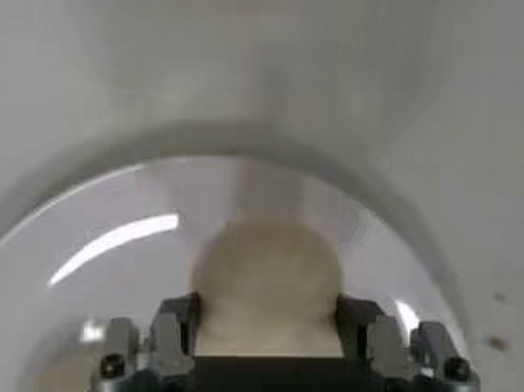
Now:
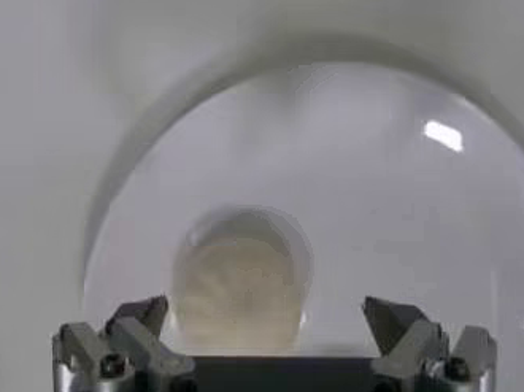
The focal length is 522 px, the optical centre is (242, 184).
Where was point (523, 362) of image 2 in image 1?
out of view
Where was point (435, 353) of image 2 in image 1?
on the gripper
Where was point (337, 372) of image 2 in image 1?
on the gripper
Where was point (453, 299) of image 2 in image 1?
out of view
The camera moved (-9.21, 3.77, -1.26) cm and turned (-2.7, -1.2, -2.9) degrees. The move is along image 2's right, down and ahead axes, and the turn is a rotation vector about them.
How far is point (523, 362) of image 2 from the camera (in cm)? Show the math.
In image 1: out of view, so can't triangulate
Depth: about 34.6 cm
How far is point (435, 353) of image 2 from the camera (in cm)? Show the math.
In image 1: it moves with the camera, so can't triangulate
Depth: about 17.0 cm
